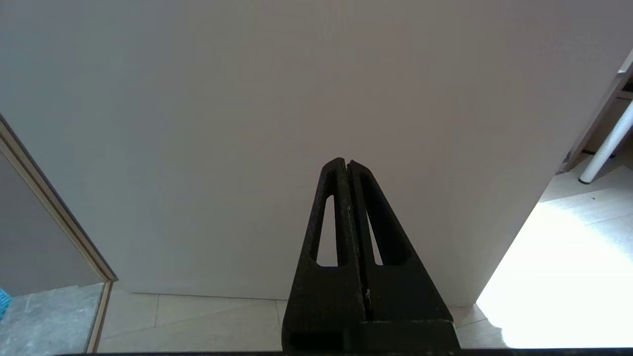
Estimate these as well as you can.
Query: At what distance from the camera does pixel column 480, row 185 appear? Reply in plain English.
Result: The z-distance from the camera to pixel column 480, row 185 is 55.9 cm.
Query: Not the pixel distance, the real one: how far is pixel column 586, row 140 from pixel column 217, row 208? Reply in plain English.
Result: Measured point to point, pixel column 586, row 140 and pixel column 217, row 208 are 136.5 cm apart.
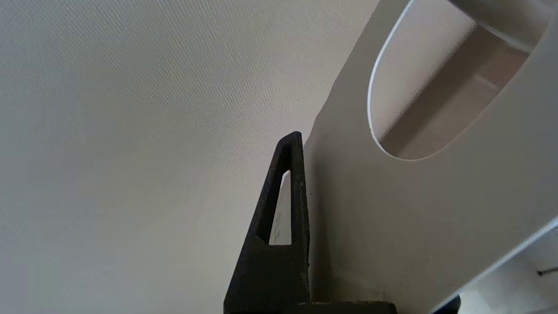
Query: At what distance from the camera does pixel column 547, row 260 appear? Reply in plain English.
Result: The z-distance from the camera to pixel column 547, row 260 is 159.4 cm.
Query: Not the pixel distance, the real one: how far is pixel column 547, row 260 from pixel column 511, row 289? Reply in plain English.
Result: Measured point to point, pixel column 547, row 260 and pixel column 511, row 289 are 36.0 cm apart.
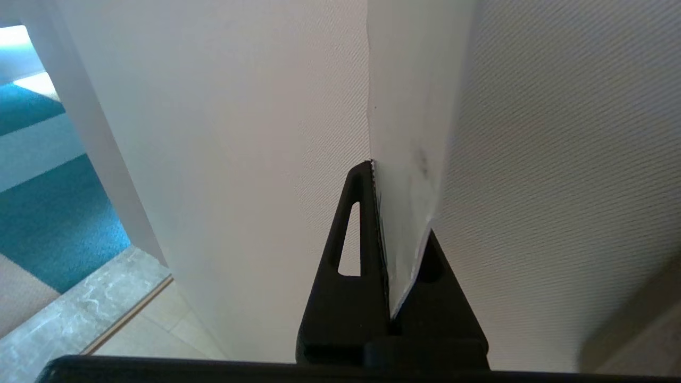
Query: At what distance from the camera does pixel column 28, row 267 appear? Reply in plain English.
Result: The z-distance from the camera to pixel column 28, row 267 is 121.6 cm.
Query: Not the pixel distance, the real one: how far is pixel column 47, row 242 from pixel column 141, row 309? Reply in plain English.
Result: Measured point to point, pixel column 47, row 242 and pixel column 141, row 309 are 54.6 cm apart.
